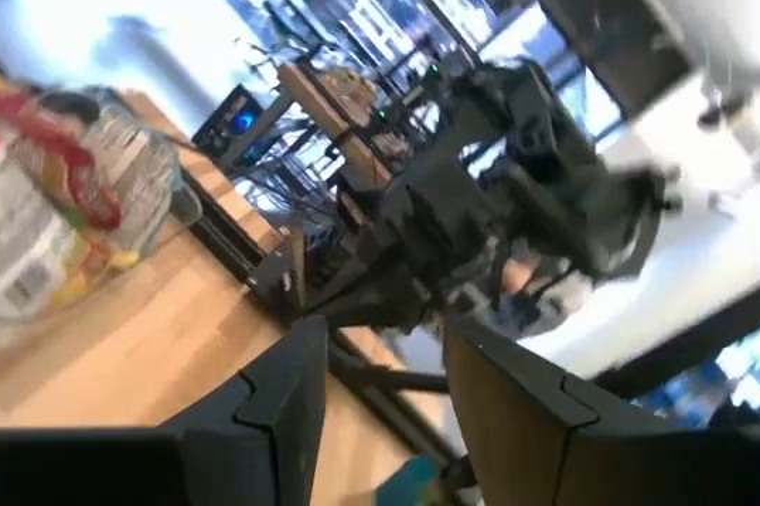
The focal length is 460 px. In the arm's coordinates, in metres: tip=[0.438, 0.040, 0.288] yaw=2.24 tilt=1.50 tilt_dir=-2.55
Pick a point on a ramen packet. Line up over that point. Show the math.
Ramen packet: pixel (41, 133)
Where the gripper would land: below the image
Gap right in the image ≈ -0.157 m
Gap up in the image ≈ 0.217 m
Image right, in the arm's axes = (cos(yaw), sin(yaw)) = (cos(2.24), sin(2.24)) = (-0.620, 0.784)
Image up, in the arm's axes = (-sin(yaw), cos(yaw)) = (-0.784, -0.620)
Move = gap right * image right + gap up * image up = -0.157 * (-0.620, 0.784) + 0.217 * (-0.784, -0.620) = (-0.073, -0.258) m
New position = tip + move = (0.438, 0.040) + (-0.073, -0.258) = (0.365, -0.218) m
Length of the move = sqrt((-0.073)^2 + (-0.258)^2) = 0.268 m
Lined up before the move (within 0.02 m)? 0.268 >= 0.02, so no
